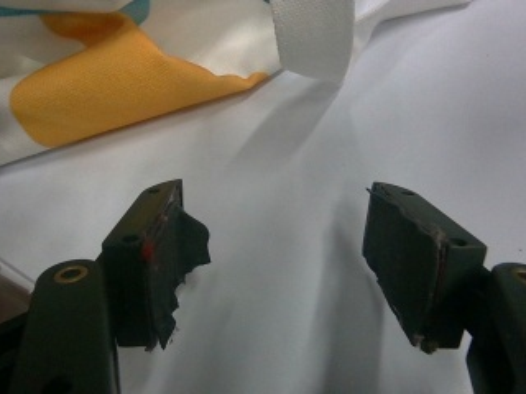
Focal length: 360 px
The distance from the camera to the white-covered desk at 470,98 is 161 millimeters.
Seen from the camera, the point at 411,181 lies at a depth of 136 millimeters.
Measured from the camera, the point at 126,186 is 134 millimeters away.
The range from the camera to the point at 349,330 is 106 millimeters.
A string stretched from the point at 411,181 to the white-covered desk at 470,98 would measure 57 millimeters.
Of the point at 487,125 and the point at 375,230, the camera is closer to the point at 375,230.
The distance from the camera to the point at 244,366 comes out to 101 millimeters.
The depth at the point at 60,207 is 129 millimeters.
